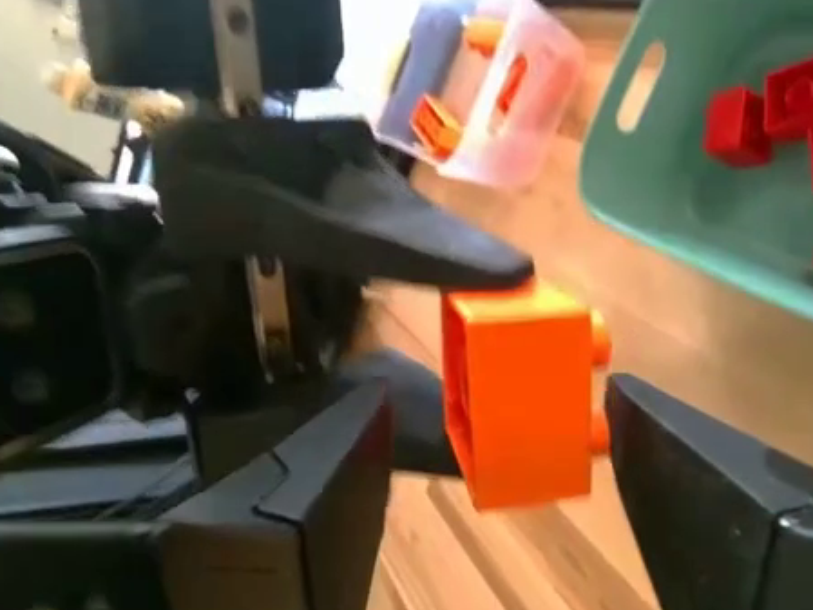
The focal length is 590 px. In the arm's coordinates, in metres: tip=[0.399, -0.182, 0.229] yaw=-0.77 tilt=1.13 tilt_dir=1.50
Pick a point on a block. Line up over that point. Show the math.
Block: at (520, 400)
Where the gripper would land: (506, 399)
Offset right in the image ≈ 0.005 m
Offset up in the image ≈ -0.001 m
Image right, in the arm's axes = (cos(yaw), sin(yaw)) = (cos(-0.77), sin(-0.77)) = (0.718, -0.696)
Image up, in the arm's axes = (-sin(yaw), cos(yaw)) = (0.696, 0.718)
Move = offset right × image right + offset up × image up = 0.005 × (0.718, -0.696) + (-0.001) × (0.696, 0.718) = (0.003, -0.004) m
New position = tip + move = (0.399, -0.182) + (0.003, -0.004) = (0.402, -0.186) m
Length of the move = √(0.003² + (-0.004)²) = 0.005 m
Lined up before moving (within 0.02 m)? 0.005 < 0.02, so yes
